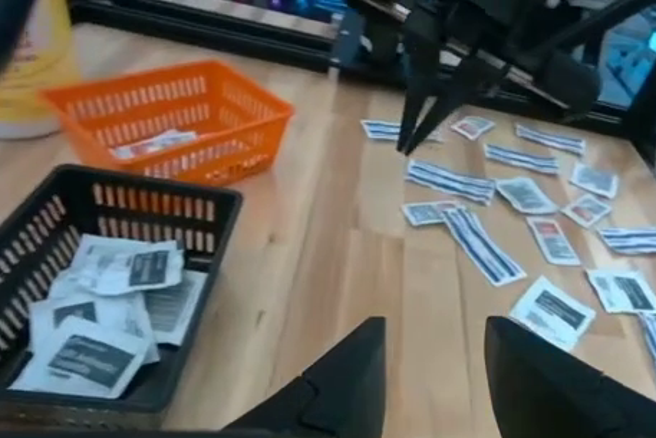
If this were one lens of a stereo pair, which would show the larger disparity between left and right images: the yellow-labelled bottle seen at (12, 117) or the white packet seen at (88, 369)? -> the white packet
Pushing it toward the image centre, which direction does the white packet seen at (88, 369) go: left or right? -> right
Swiping the yellow-labelled bottle seen at (12, 117) away from the gripper: right or left, from the camera's view? -> left
In normalised coordinates running from -1 at the right edge to +1 at the left edge, is the black basket seen at (88, 200)'s horizontal coordinate positive or negative? -> positive
